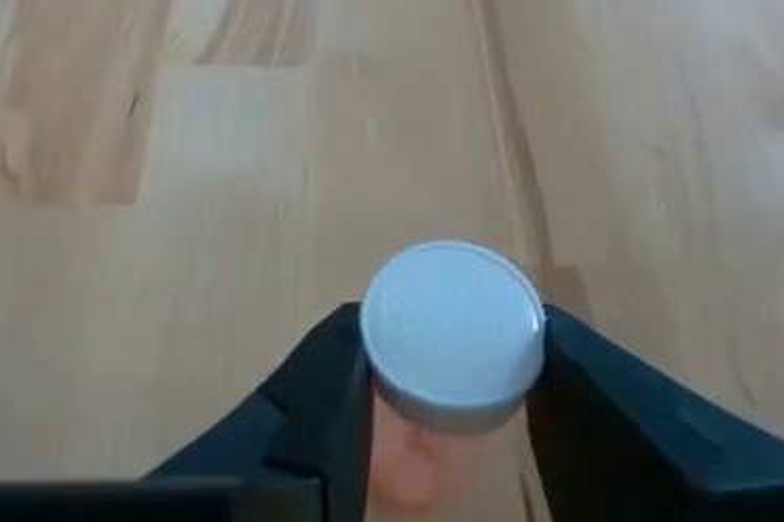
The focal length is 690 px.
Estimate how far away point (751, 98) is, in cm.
21.1
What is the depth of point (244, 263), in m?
0.16
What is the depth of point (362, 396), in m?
0.08
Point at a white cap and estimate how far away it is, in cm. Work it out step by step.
Position in the image: (453, 313)
Edge pixels: (452, 241), (452, 432)
Size in the image = 432 - 241 = 191 px
True size ≈ 2.8 cm
Depth = focal length * true size / size in the image = 690 * 2.8 / 191 = 10.1 cm
